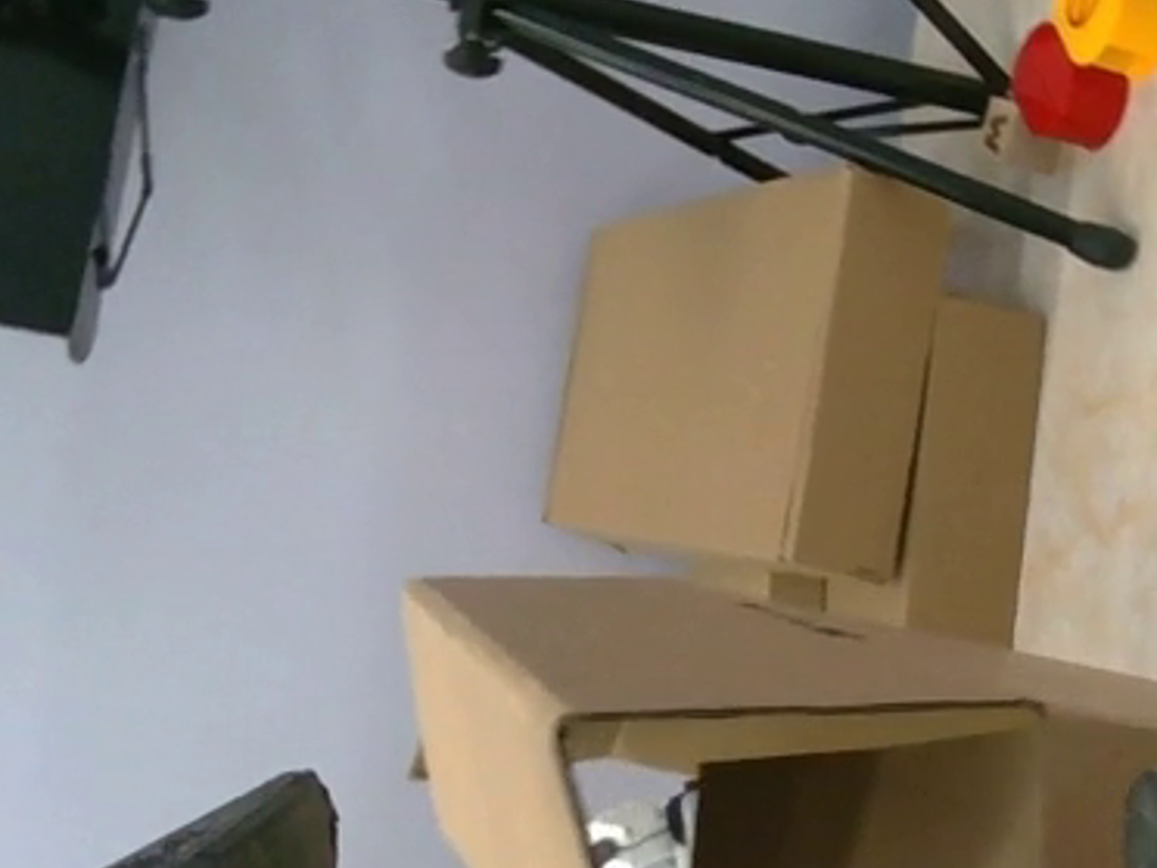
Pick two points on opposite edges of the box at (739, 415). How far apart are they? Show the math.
True span ≈ 18.4 cm
Edge pixels: (716, 555), (779, 180)
Apparent span = sqrt((779 - 716)^2 + (555 - 180)^2) = 380 px
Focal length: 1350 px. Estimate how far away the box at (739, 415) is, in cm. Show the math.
Depth = focal length * true span / apparent span = 1350 * 18.4 / 380 = 65.4 cm
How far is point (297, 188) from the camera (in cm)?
76.1
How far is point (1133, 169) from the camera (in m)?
0.608
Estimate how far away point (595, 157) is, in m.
0.829
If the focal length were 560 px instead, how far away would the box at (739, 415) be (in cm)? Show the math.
Depth = focal length * true span / apparent span = 560 * 18.4 / 380 = 27.1 cm
